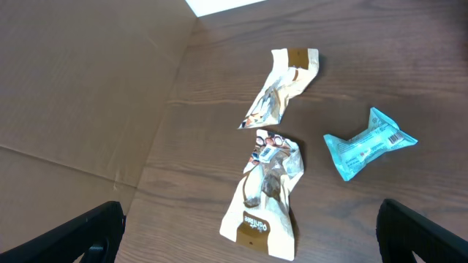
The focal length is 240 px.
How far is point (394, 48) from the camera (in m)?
0.47
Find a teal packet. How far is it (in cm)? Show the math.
Position in the image: (382, 139)
Opposite edges: (333, 158), (396, 124)
Size in the image = √((396 - 333)² + (158 - 124)²) = 72 px
True size ≈ 11.3 cm
Depth = focal length × true size / size in the image = 240 × 11.3 / 72 = 37.7 cm
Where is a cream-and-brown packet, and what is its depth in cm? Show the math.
Position in the image: (256, 225)
Opposite edges: (254, 248), (292, 142)
Size in the image = √((292 - 254)² + (248 - 142)²) = 113 px
True size ≈ 20.1 cm
Depth = focal length × true size / size in the image = 240 × 20.1 / 113 = 42.7 cm
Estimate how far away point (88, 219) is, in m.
0.08
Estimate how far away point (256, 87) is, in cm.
58.3
